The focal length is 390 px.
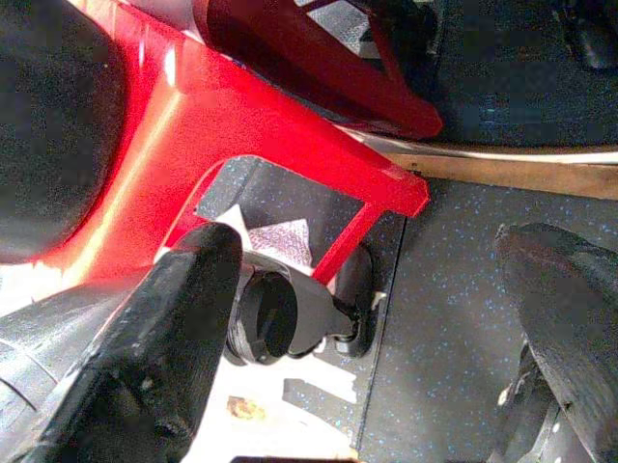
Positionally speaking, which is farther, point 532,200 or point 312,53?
point 532,200

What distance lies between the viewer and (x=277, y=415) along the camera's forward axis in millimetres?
728

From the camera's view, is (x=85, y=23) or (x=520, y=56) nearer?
(x=85, y=23)

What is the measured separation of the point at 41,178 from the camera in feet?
0.85

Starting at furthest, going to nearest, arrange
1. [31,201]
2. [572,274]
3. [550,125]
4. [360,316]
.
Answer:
[360,316] → [550,125] → [31,201] → [572,274]

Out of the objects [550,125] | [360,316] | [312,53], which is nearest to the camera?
[312,53]

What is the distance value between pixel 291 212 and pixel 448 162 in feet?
0.99

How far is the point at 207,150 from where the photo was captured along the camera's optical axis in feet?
1.00

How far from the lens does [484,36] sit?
54.9 cm

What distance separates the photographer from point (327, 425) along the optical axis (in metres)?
0.67

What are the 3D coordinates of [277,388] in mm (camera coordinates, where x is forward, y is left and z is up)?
(729, 74, -336)

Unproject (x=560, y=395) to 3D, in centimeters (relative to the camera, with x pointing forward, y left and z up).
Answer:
(7.4, -4.9, -3.6)

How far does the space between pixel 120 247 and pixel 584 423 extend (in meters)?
0.32

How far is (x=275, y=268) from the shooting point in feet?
1.16

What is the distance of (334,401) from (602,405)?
677mm

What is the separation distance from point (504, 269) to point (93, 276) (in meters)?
0.32

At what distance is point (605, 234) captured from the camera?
1.669ft

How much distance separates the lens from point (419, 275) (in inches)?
24.19

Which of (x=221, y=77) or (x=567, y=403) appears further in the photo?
(x=221, y=77)

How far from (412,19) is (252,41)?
0.35m

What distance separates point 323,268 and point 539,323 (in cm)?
46.8

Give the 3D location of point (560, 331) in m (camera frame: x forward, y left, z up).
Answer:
(0.073, -0.048, -0.023)

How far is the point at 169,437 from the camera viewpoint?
0.204ft
